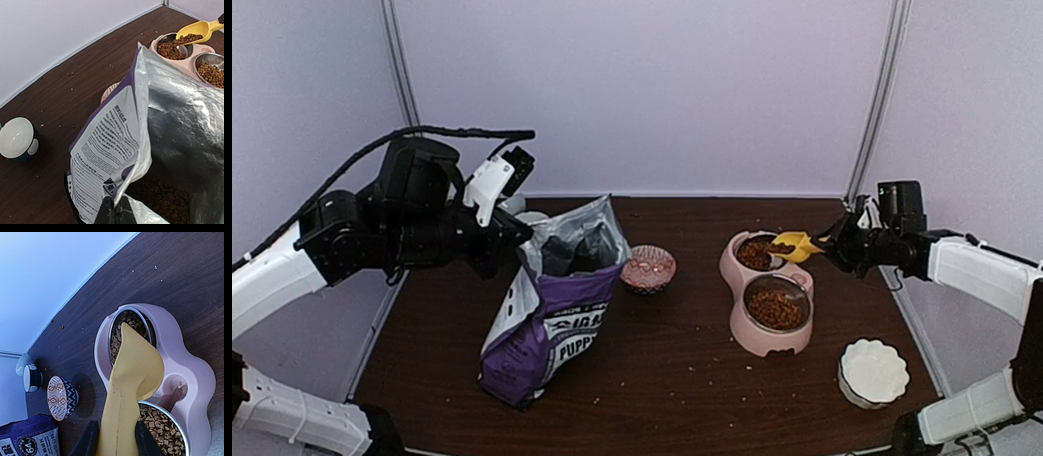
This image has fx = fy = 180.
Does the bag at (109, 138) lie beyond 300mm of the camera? no
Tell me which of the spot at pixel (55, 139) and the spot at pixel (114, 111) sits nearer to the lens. spot at pixel (114, 111)
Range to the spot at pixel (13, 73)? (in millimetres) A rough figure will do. 530
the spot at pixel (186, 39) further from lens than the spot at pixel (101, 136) yes
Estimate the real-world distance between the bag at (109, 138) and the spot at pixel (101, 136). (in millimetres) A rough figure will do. 8
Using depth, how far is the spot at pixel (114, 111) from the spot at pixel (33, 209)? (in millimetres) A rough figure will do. 364
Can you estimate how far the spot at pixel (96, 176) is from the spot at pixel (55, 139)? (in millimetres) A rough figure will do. 347
